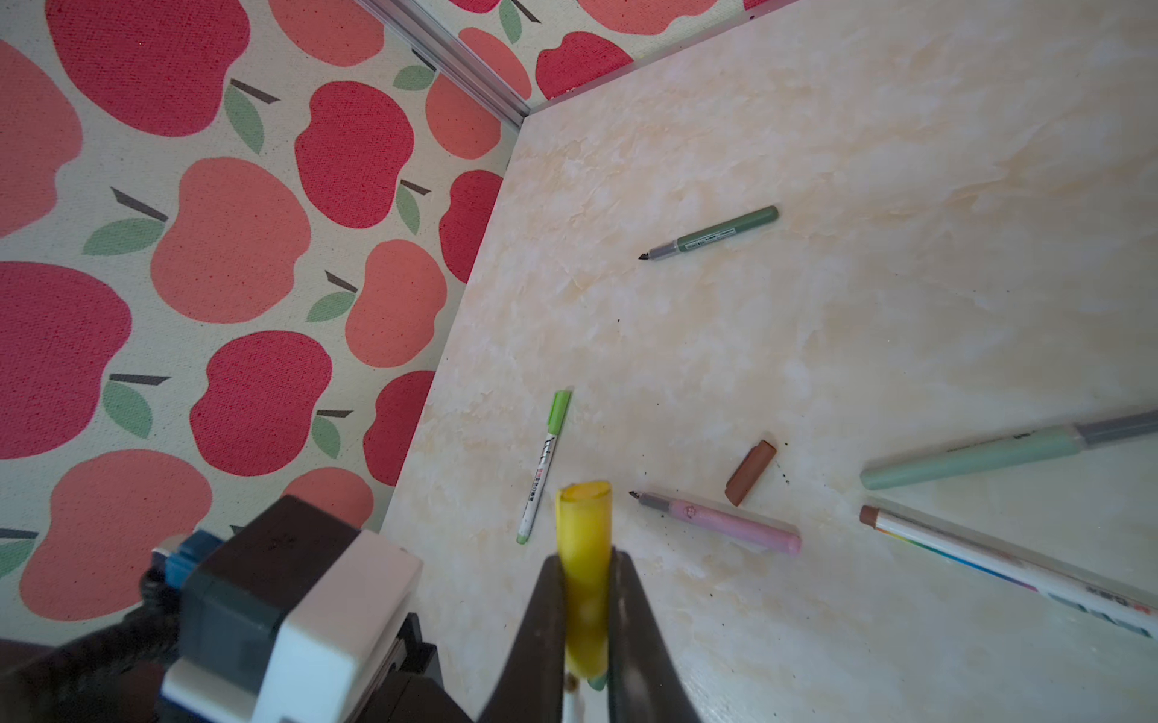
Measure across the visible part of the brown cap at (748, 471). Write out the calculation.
True span: about 4.2 cm
Endpoints: (728, 499), (769, 444)
Span in pixels = sqrt((769 - 728)^2 + (499 - 444)^2) = 69 px
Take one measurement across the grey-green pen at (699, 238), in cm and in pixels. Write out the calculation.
True span: about 11.8 cm
Endpoints: (641, 259), (777, 211)
Span in pixels = sqrt((777 - 641)^2 + (259 - 211)^2) = 144 px
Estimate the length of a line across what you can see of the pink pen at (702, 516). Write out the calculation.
True span: about 11.9 cm
Endpoints: (629, 493), (799, 547)
Span in pixels = sqrt((799 - 629)^2 + (547 - 493)^2) = 178 px
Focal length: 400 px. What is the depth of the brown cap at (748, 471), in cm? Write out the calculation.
Depth = focal length * true span / span in pixels = 400 * 4.2 / 69 = 24.3 cm
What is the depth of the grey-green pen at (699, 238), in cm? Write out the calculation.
Depth = focal length * true span / span in pixels = 400 * 11.8 / 144 = 32.8 cm
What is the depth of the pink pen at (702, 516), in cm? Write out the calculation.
Depth = focal length * true span / span in pixels = 400 * 11.9 / 178 = 26.7 cm
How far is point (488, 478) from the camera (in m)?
0.456
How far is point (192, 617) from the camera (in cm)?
9.6
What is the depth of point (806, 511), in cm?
23.7
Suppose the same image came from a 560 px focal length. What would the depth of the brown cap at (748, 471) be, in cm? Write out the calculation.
Depth = focal length * true span / span in pixels = 560 * 4.2 / 69 = 34.1 cm
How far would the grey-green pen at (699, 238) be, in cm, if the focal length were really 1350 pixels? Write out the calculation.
Depth = focal length * true span / span in pixels = 1350 * 11.8 / 144 = 110.6 cm
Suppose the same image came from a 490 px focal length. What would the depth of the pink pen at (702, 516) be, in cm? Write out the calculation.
Depth = focal length * true span / span in pixels = 490 * 11.9 / 178 = 32.8 cm
